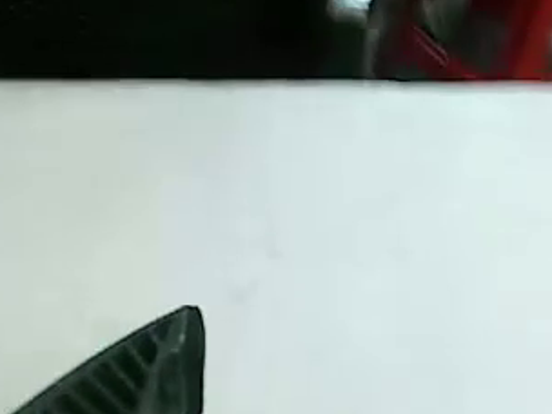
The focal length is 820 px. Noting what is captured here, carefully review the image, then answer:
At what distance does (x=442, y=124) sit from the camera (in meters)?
0.485

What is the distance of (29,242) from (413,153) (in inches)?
8.49

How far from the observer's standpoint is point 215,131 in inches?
18.51

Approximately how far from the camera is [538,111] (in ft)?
1.627

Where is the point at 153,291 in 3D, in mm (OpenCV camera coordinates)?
(-60, 41, 398)

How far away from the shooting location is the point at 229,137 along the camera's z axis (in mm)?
469

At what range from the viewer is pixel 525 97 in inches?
19.82

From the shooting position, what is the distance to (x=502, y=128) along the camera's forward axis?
48.5cm

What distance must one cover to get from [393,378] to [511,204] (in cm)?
13.0

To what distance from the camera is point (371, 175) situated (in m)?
0.455

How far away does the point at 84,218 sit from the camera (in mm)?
424

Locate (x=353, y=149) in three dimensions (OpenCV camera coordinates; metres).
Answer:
(0.044, -0.033, 0.468)

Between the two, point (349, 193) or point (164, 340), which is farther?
point (349, 193)

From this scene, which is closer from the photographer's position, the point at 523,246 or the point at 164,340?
the point at 164,340

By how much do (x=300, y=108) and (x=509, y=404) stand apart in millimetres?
209

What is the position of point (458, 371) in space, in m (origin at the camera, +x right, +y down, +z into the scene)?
(0.084, 0.075, 0.378)

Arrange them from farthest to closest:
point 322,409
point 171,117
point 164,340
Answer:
point 171,117 > point 322,409 > point 164,340

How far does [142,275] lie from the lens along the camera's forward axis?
403 mm

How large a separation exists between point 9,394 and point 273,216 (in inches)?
6.19

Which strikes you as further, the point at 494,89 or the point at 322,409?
the point at 494,89

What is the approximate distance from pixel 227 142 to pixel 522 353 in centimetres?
19.4

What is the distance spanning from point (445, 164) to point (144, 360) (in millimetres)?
366

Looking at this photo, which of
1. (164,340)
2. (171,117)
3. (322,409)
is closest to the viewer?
(164,340)
